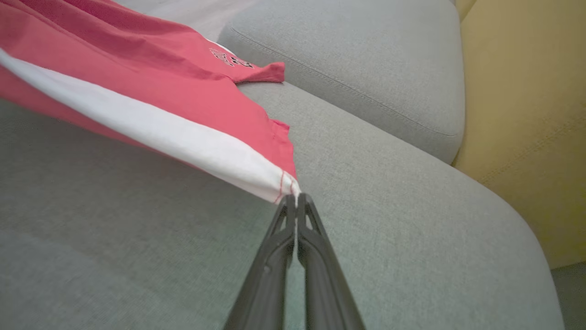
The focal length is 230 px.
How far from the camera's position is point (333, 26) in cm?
47.2

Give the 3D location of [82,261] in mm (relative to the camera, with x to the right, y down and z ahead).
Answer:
(-138, 52, 142)

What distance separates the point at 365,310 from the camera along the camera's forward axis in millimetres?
169

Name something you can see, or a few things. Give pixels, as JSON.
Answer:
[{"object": "garment", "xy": [150, 100]}]

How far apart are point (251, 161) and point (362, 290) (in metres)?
0.136

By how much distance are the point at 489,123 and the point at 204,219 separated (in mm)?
523

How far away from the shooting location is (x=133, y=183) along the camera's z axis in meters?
0.176

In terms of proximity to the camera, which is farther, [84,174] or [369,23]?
[369,23]

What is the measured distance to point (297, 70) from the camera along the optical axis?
0.435 m

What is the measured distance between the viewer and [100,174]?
173mm

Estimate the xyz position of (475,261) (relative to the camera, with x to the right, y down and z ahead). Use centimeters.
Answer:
(18.7, 8.0, 22.6)

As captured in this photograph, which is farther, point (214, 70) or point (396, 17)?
point (396, 17)

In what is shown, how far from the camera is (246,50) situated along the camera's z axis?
446mm

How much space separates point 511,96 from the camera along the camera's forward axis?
15.64 inches

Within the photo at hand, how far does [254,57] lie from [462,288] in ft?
1.588

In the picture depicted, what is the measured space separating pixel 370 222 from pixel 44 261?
24.6 centimetres

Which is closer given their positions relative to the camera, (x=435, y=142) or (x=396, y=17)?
(x=435, y=142)

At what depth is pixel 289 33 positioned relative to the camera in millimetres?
442
